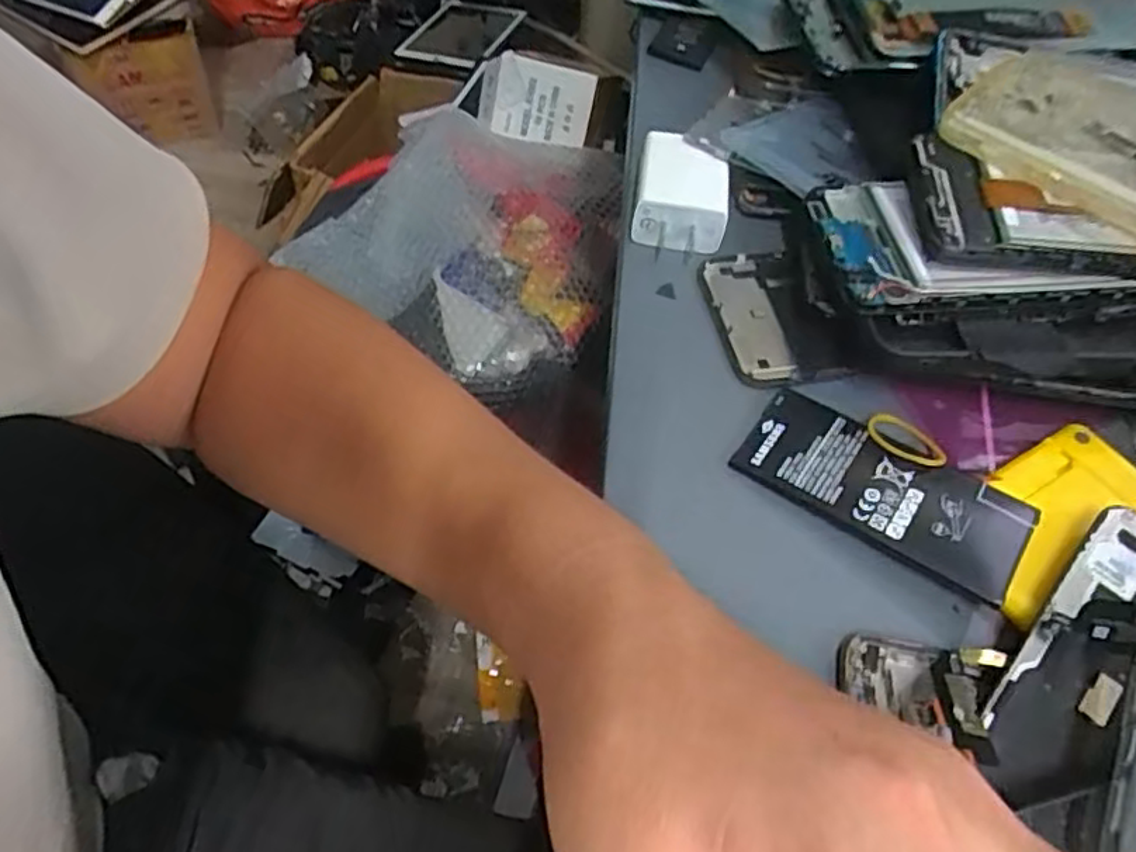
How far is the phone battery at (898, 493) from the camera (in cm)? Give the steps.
Opposite edges: (757, 420), (1019, 562)
Physical span ≈ 10.6 cm
Span in the image = √((1019 − 757)² + (562 − 420)²) = 298 px
Focal length ≈ 790 px
Distance from the camera = focal length × physical span ÷ span in the image = 790 × 10.6 ÷ 298 = 28.1 cm
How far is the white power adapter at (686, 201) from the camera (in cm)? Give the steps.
Opposite edges: (679, 133), (679, 252)
Physical span ≈ 5.4 cm
Span in the image = 252 − 133 = 119 px
Distance from the camera = focal length × physical span ÷ span in the image = 790 × 5.4 ÷ 119 = 35.8 cm
